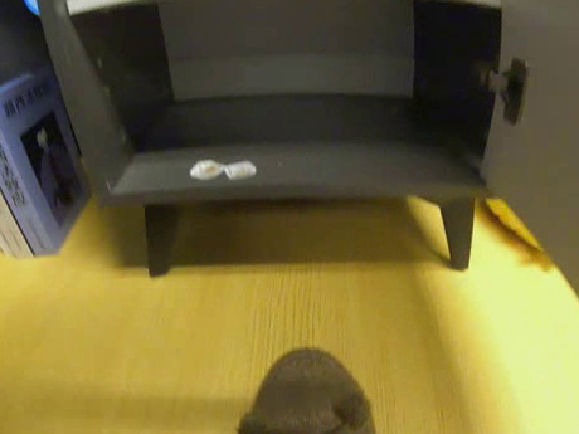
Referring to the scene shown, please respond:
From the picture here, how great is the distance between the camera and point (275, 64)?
547mm

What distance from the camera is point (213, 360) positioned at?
311mm

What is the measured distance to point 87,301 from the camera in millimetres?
373

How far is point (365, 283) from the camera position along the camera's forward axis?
0.39 meters

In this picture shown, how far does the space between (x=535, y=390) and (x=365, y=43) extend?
509 mm

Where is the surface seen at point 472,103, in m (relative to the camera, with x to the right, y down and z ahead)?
(0.173, -0.129, 0.351)

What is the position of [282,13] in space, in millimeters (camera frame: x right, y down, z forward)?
(2, -323, 500)

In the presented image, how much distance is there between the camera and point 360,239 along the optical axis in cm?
44.8

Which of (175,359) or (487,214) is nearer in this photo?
(175,359)

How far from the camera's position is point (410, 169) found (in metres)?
0.35

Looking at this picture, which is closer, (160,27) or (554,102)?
(554,102)

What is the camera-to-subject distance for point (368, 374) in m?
0.30

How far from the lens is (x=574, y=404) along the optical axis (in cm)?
25.6

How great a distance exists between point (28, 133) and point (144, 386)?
356 mm

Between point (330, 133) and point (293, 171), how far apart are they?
0.354 ft

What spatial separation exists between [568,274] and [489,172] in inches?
5.43

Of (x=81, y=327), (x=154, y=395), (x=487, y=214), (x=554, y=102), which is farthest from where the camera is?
(x=487, y=214)
